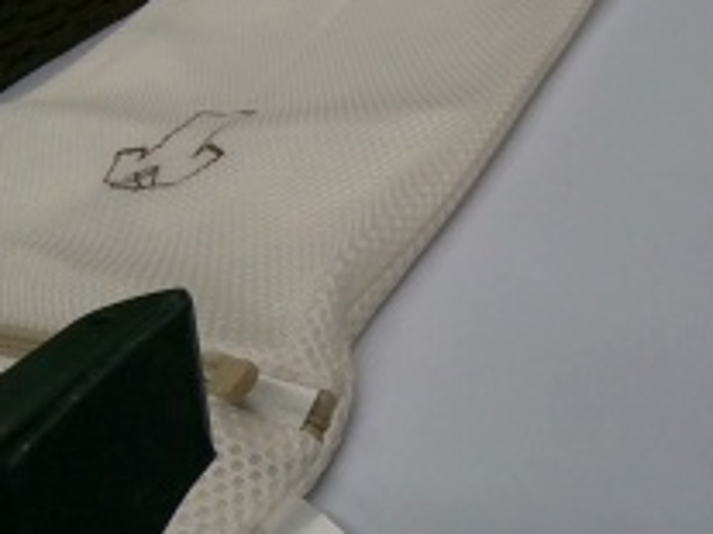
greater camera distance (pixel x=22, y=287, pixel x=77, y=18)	pixel x=77, y=18
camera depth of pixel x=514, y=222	25.1 centimeters
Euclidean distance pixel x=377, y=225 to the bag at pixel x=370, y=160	4.2 centimeters
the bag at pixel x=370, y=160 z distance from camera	29.5 centimeters
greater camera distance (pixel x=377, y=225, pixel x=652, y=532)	pixel x=377, y=225
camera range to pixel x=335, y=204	27.9 centimeters
